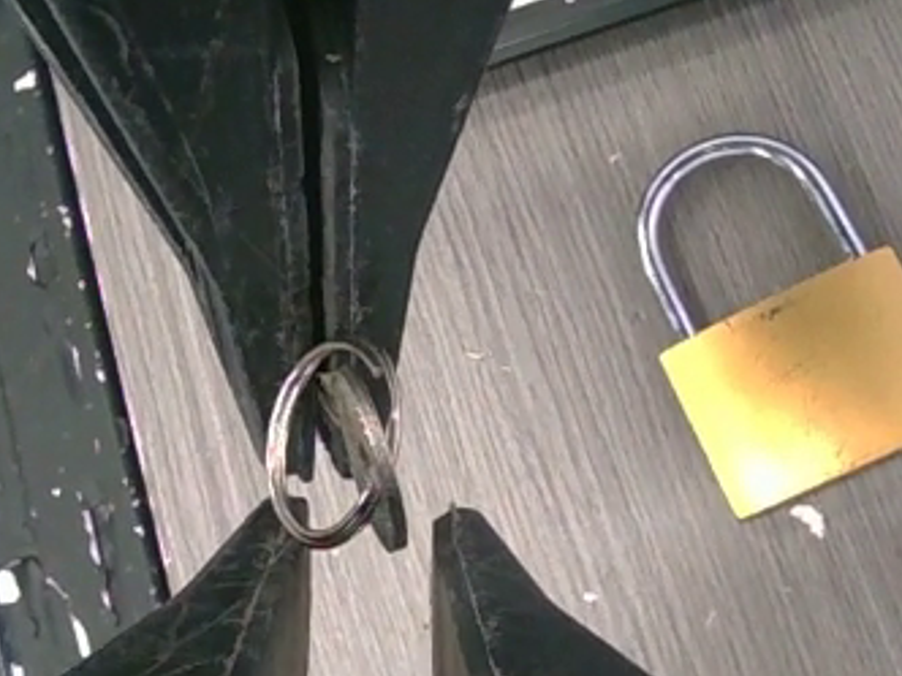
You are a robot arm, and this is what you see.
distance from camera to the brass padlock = 11.9 inches
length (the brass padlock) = 3.9 inches
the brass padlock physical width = 2.6 inches
